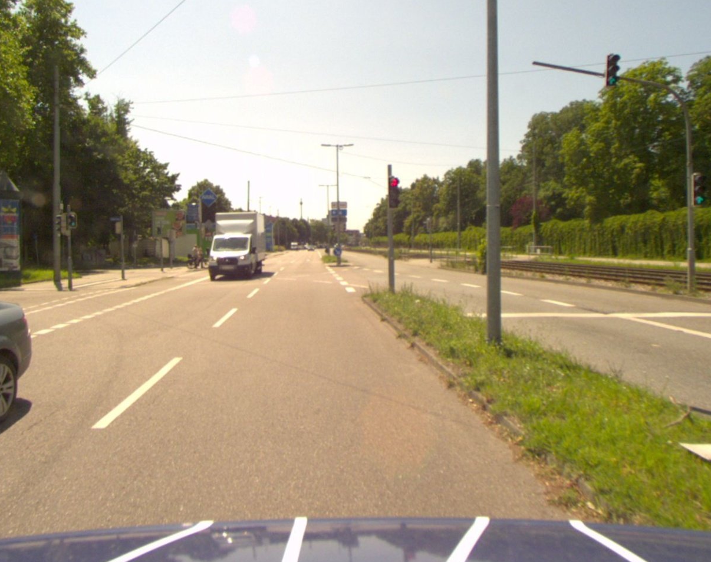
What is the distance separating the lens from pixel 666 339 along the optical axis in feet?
31.5

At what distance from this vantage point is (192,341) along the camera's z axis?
944 centimetres

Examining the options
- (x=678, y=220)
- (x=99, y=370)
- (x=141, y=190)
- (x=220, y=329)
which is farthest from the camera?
(x=141, y=190)

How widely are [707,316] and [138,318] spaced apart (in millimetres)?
12831

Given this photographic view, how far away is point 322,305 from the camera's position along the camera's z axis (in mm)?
14724

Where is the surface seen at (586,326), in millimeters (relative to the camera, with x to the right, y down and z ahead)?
(4315, 842, 10879)

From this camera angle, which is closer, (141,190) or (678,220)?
(678,220)

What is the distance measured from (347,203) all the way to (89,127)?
2680 cm

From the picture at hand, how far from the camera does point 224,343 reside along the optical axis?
921 centimetres

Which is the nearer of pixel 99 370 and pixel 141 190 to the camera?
pixel 99 370

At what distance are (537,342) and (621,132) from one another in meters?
39.8

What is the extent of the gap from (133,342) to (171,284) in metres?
14.6

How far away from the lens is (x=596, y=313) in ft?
43.0

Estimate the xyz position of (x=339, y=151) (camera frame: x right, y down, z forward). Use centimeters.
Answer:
(-140, -934, 3808)

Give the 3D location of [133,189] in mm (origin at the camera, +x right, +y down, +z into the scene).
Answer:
(-22063, -8947, 50162)

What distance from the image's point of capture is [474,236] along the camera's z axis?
71.2 metres

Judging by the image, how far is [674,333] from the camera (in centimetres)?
1028

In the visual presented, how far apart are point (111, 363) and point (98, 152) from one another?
44343 millimetres

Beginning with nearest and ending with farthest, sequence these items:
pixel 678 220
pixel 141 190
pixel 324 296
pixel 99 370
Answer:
1. pixel 99 370
2. pixel 324 296
3. pixel 678 220
4. pixel 141 190

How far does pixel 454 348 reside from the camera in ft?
25.2

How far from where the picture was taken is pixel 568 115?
56.1 meters

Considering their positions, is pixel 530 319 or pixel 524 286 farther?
pixel 524 286

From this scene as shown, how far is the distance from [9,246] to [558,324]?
79.2 ft
